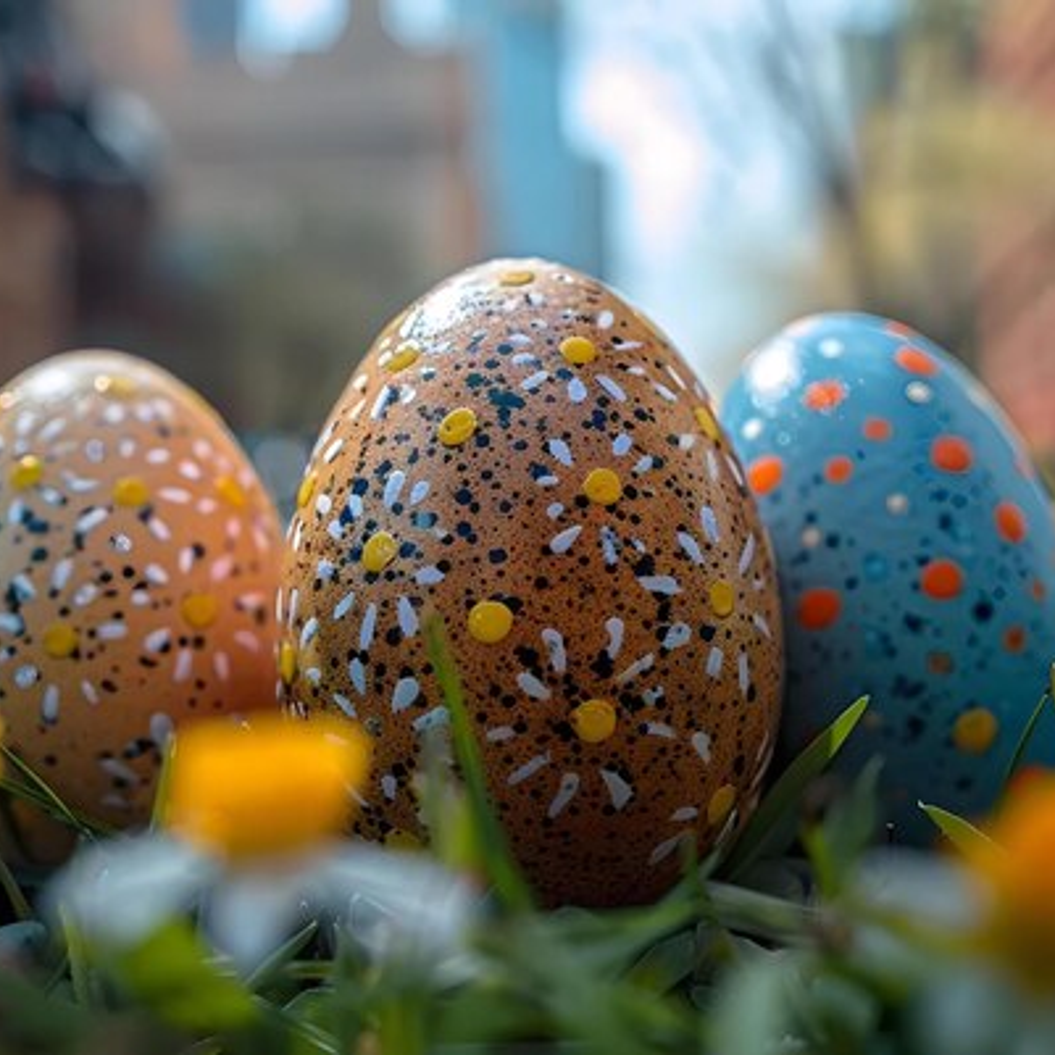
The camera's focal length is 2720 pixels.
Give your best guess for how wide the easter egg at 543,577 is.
47 millimetres
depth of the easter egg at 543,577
257 millimetres
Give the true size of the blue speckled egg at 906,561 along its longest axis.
56 millimetres
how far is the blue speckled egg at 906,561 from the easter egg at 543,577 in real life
53 millimetres
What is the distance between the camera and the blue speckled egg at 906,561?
292 millimetres
